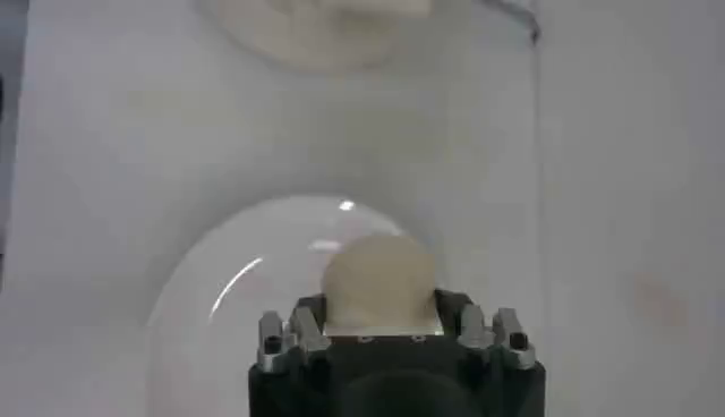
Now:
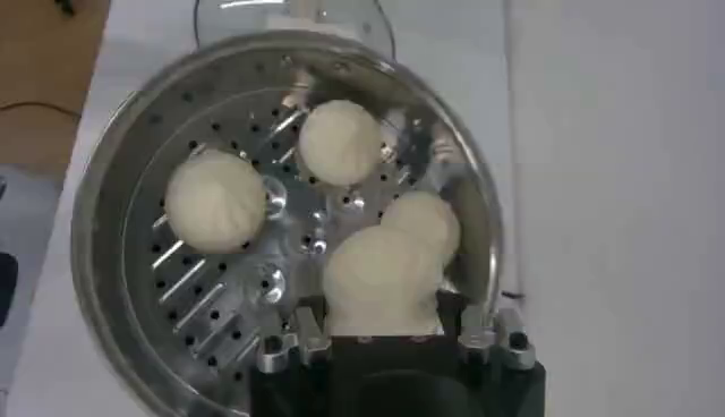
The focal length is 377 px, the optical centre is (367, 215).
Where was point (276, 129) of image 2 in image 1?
out of view
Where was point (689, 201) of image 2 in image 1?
out of view
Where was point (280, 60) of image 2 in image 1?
out of view
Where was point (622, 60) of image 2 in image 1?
out of view
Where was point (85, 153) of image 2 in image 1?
out of view
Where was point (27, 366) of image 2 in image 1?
[35, 22]
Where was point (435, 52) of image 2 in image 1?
out of view
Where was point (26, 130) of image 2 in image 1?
out of view
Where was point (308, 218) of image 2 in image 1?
out of view
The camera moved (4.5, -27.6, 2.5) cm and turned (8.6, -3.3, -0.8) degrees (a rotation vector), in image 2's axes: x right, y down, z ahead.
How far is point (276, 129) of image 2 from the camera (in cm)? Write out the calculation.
In image 1: out of view, so can't triangulate
Depth ≈ 33.8 cm
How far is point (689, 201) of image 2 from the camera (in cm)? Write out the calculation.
In image 1: out of view, so can't triangulate
Depth ≈ 43.9 cm
